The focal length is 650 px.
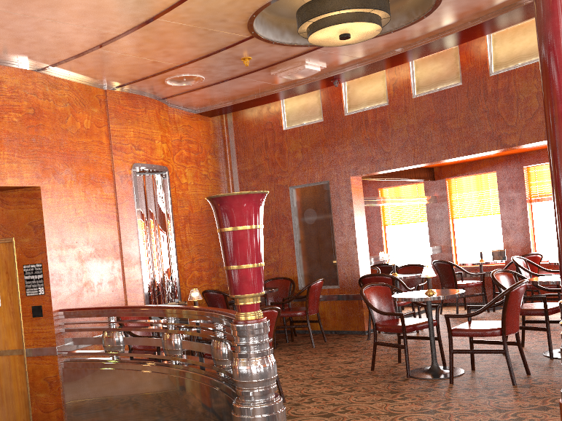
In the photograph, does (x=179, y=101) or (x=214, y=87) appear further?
(x=179, y=101)

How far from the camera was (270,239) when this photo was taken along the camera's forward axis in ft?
30.2

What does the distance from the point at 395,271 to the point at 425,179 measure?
96.6 inches

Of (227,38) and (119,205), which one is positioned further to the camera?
(119,205)

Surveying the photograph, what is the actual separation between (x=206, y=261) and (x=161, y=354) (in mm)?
3321

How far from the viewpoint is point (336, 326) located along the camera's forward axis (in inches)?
339

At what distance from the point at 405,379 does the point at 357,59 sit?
349 centimetres

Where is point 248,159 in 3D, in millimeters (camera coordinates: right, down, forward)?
(-476, -730, 9382)

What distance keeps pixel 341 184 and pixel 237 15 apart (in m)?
3.54

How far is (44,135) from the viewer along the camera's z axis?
6.15m

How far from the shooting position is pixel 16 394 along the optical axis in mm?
6103

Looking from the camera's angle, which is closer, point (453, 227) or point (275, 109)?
point (275, 109)

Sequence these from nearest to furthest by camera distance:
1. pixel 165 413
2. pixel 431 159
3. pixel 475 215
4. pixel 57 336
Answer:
pixel 165 413 → pixel 57 336 → pixel 431 159 → pixel 475 215

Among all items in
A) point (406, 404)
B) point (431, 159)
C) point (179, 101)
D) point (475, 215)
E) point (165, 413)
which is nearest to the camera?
point (406, 404)

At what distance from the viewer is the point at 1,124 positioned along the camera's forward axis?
5776 mm

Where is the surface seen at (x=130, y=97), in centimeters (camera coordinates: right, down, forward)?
(-171, -128, 734)

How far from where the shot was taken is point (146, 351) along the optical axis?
5.63 m

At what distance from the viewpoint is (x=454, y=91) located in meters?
7.40

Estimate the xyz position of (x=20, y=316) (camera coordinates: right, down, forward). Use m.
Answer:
(-2.49, 1.01, 6.02)

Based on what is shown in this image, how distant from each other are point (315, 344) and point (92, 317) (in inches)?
120

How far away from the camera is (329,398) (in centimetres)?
523

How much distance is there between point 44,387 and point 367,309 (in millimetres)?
4190

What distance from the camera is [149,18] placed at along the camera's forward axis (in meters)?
5.26
